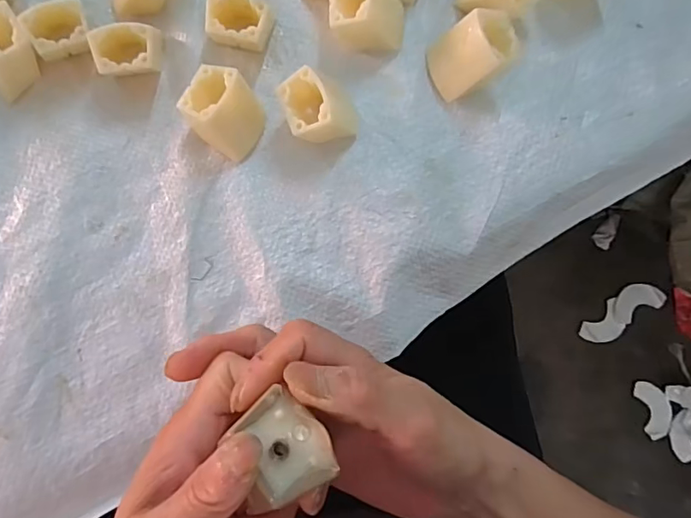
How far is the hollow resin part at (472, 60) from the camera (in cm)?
29.9
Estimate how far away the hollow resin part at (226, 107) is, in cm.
29.0
